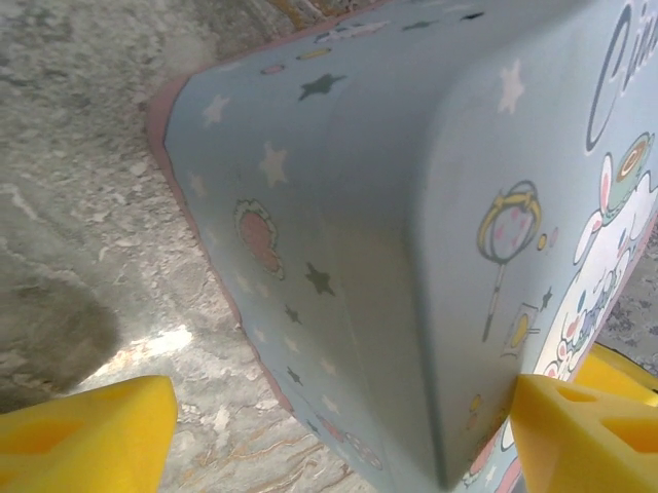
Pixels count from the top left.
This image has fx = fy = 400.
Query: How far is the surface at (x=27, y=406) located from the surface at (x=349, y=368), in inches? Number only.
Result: 2.9
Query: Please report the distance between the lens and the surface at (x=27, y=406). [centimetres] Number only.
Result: 8.9
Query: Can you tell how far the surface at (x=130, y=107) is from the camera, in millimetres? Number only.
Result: 86
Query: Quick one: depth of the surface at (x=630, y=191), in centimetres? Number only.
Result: 10.9
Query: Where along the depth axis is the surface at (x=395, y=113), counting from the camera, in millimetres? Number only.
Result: 47
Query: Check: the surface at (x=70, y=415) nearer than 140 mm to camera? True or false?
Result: True.
